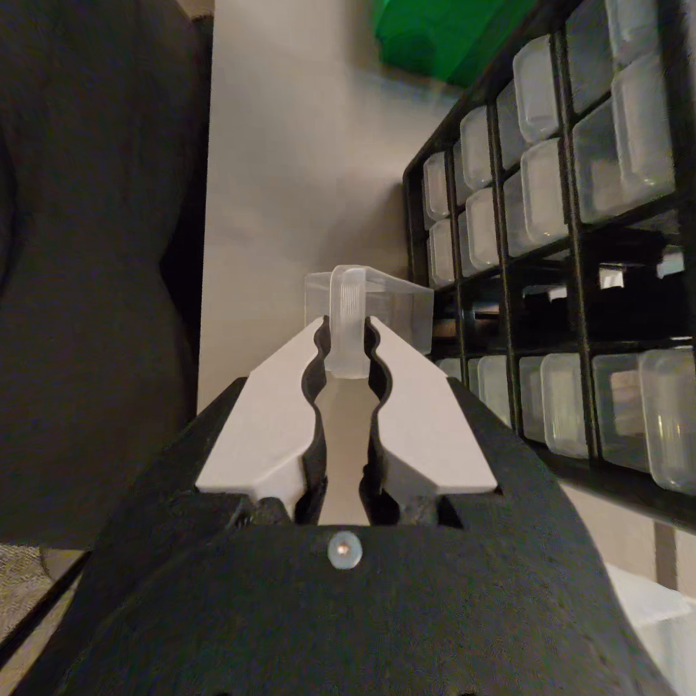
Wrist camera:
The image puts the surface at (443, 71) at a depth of 32 cm.
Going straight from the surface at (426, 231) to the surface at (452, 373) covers 14 cm.
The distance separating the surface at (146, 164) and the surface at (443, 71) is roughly 32 cm.
